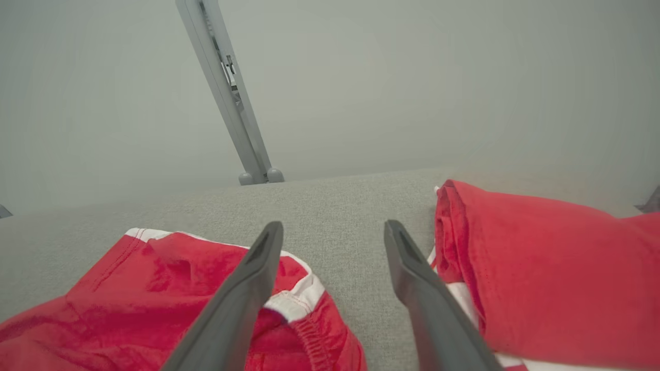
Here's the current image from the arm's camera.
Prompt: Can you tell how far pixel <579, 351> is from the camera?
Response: ~0.127 meters

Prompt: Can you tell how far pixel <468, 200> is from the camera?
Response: ~0.197 meters

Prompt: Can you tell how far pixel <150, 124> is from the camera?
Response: ~0.615 meters

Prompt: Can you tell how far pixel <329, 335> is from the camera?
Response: ~0.146 meters

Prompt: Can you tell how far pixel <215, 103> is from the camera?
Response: ~0.576 meters

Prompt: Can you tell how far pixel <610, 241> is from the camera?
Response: ~0.166 meters

